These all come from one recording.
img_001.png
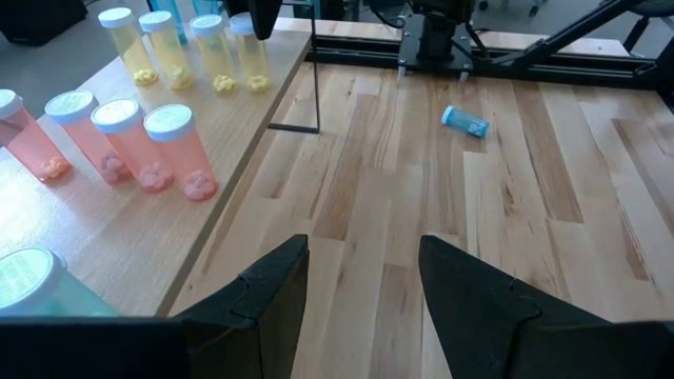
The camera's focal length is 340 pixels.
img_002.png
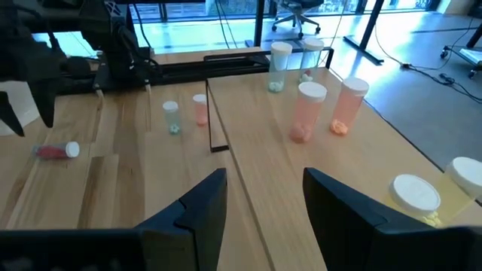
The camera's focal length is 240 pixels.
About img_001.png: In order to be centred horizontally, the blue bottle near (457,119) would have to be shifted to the left.
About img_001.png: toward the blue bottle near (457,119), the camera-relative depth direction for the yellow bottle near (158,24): farther
